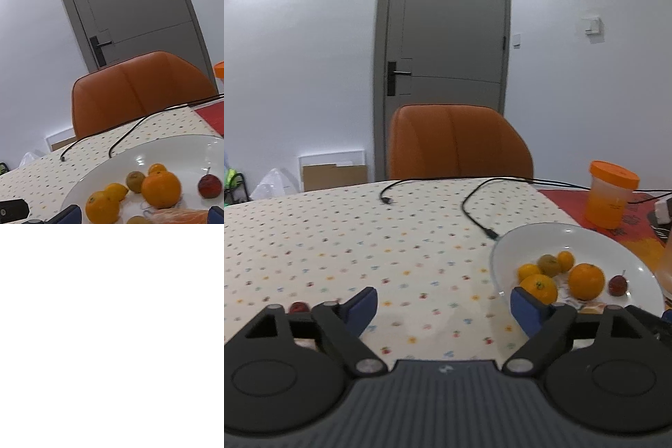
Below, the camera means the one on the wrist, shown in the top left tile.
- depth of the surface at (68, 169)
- 45.7 cm
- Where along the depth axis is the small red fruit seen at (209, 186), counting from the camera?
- 20.8 cm
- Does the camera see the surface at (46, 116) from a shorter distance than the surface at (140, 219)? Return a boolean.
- false
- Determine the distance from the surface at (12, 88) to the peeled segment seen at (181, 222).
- 184.1 cm
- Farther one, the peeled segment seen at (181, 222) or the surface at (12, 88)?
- the surface at (12, 88)
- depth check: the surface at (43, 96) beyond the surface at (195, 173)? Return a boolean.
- true
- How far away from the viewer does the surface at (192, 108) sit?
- 54.7 cm
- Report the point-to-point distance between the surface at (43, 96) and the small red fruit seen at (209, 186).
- 170.9 cm
